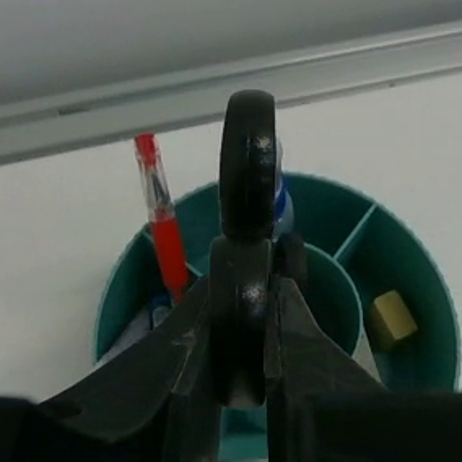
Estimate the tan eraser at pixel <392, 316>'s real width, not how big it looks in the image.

0.9 in

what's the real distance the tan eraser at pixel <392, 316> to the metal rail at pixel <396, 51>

9.1 in

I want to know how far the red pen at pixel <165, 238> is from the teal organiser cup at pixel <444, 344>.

4.9 in

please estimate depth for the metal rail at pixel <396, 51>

17.9 in

